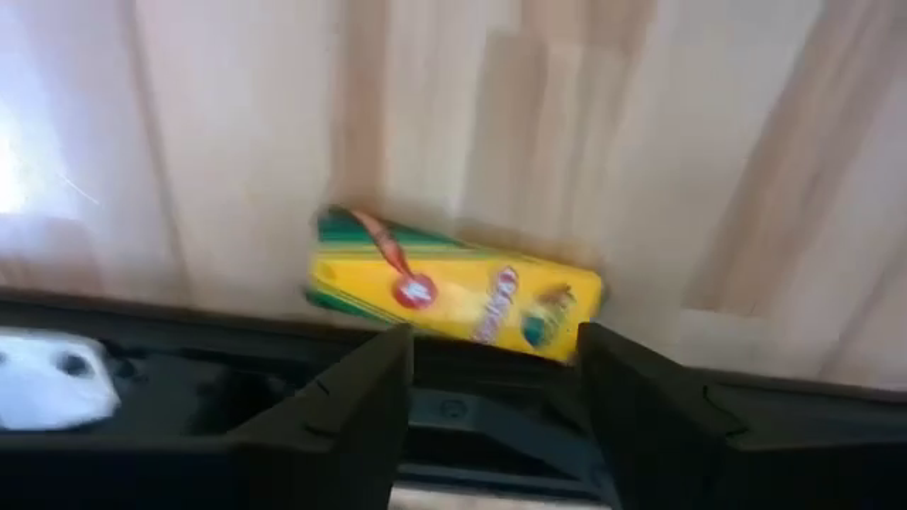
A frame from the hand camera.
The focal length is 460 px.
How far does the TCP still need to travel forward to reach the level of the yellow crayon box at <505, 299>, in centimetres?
4.9 cm.

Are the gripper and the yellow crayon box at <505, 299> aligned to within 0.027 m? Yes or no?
Yes.

